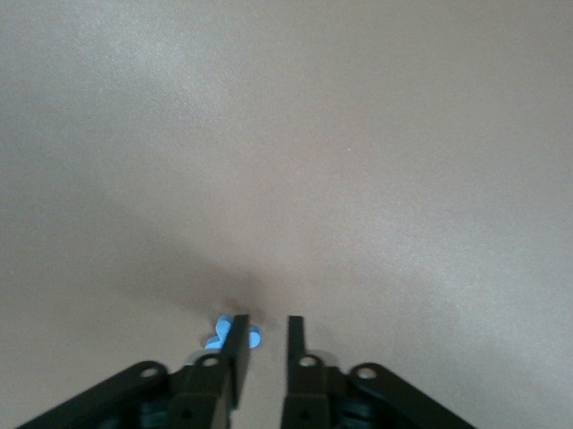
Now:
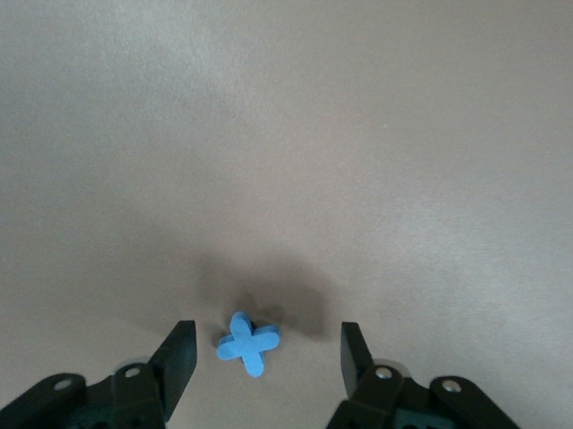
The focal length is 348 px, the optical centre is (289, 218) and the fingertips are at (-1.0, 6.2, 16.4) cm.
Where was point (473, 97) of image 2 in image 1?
[424, 124]
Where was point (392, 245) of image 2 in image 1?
[358, 253]
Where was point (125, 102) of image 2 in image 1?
[121, 132]
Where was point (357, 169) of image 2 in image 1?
[325, 187]
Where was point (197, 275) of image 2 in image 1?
[187, 282]
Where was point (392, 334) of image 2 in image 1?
[360, 332]
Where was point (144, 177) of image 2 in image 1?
[138, 197]
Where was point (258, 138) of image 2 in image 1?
[238, 162]
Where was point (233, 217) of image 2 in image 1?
[217, 231]
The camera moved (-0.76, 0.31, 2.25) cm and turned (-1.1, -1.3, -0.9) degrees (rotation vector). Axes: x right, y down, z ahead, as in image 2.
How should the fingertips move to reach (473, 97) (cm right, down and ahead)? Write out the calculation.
Same point in image 1: (424, 124)
Lens distortion: small
Without the rotation = (424, 124) rotated by (1.1, 1.3, 0.9) degrees = (435, 118)
Parallax in x = 435 − 473 = -38 px
Pixels from centre = 435 − 289 = 146 px
Depth = (focal length × move right − pixels from centre × move ahead) ÷ parallax = (348 × (-0.76) − 146 × 2.25) ÷ (-38) = (-264.48 − 328.5) ÷ (-38) = -592.98 ÷ (-38) = 15.6 cm
Right of the camera = (x − centre x) × depth ÷ focal length = (473 − 289) × 15.6 ÷ 348 = 8.2 cm
Down from the camera = (y − centre y) × depth ÷ focal length = (97 − 218) × 15.6 ÷ 348 = -5.4 cm
From the fingertips = (right, down, depth) − fingertips = (8.2, -5.4, 15.6) − (-1.0, 6.2, 16.4) = (9.2, -11.6, -0.8) cm
Between the fingers? no
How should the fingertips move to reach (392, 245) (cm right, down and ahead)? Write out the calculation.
Same point in image 1: (358, 253)
Lens distortion: small
Without the rotation = (358, 253) rotated by (1.1, 1.3, 0.9) degrees = (366, 248)
Parallax in x = 366 − 392 = -26 px
Pixels from centre = 366 − 289 = 77 px
Depth = (focal length × move right − pixels from centre × move ahead) ÷ parallax = (348 × (-0.76) − 77 × 2.25) ÷ (-26) = (-264.48 − 173.25) ÷ (-26) = -437.73 ÷ (-26) = 16.8 cm
Right of the camera = (x − centre x) × depth ÷ focal length = (392 − 289) × 16.8 ÷ 348 = 5.0 cm
Down from the camera = (y − centre y) × depth ÷ focal length = (245 − 218) × 16.8 ÷ 348 = 1.3 cm
From the fingertips = (right, down, depth) − fingertips = (5.0, 1.3, 16.8) − (-1.0, 6.2, 16.4) = (6.0, -4.9, 0.4) cm
Between the fingers? no
